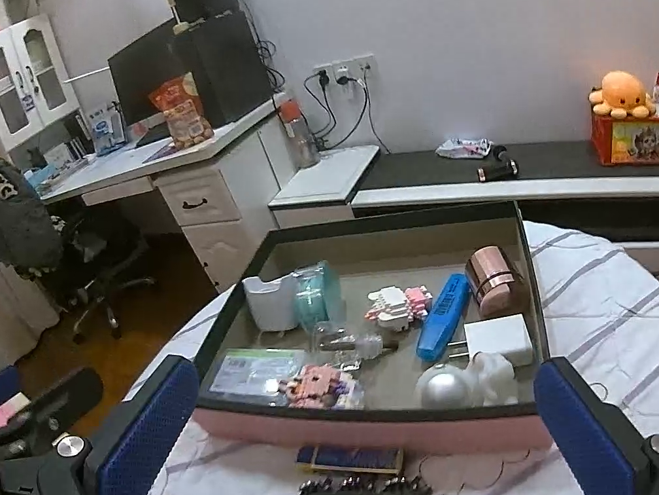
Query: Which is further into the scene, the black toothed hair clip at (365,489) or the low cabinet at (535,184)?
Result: low cabinet
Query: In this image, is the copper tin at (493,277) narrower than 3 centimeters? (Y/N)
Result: N
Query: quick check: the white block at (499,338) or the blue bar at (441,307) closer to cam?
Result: white block
